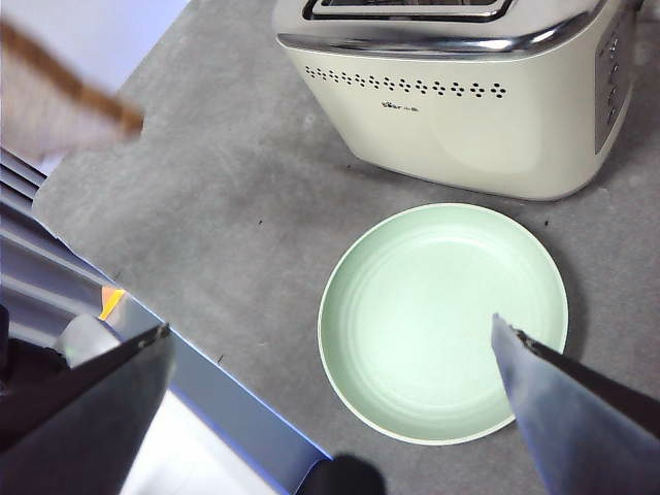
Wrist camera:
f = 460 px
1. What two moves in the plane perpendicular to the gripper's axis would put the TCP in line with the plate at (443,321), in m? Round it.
Move 0.09 m right and 0.13 m down.
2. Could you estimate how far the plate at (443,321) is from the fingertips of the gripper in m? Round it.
The gap is 0.27 m.
